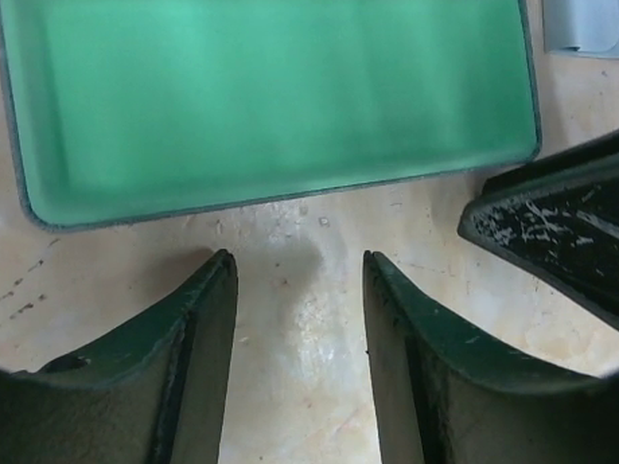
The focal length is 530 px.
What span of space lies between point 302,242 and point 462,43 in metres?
0.09

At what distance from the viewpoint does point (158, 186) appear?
0.14 metres

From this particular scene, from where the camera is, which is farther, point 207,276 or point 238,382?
point 238,382

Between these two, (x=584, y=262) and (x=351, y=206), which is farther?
(x=351, y=206)

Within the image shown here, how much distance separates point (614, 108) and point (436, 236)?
10.6 centimetres

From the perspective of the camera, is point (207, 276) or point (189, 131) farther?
point (189, 131)

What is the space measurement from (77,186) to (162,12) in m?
0.05

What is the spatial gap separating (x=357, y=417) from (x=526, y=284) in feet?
0.27

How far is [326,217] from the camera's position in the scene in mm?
166

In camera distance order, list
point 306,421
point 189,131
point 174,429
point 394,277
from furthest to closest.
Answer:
point 306,421, point 189,131, point 394,277, point 174,429

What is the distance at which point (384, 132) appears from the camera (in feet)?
0.56

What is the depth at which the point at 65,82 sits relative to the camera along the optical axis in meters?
0.13

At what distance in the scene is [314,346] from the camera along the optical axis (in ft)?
0.55

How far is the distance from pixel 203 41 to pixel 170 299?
78 millimetres

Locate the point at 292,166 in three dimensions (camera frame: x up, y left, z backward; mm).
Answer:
(20, 5, -159)

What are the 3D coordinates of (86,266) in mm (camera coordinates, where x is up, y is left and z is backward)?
(-9, 59, -138)

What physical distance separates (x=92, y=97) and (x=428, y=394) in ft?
0.36

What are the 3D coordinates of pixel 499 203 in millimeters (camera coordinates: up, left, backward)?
(8, -56, -156)

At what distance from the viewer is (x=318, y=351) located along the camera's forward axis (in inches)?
6.60

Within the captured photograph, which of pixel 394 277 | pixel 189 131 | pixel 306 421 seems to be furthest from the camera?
pixel 306 421

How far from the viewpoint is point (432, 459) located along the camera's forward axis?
0.08 m

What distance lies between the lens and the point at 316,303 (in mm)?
167

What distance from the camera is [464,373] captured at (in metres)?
0.07
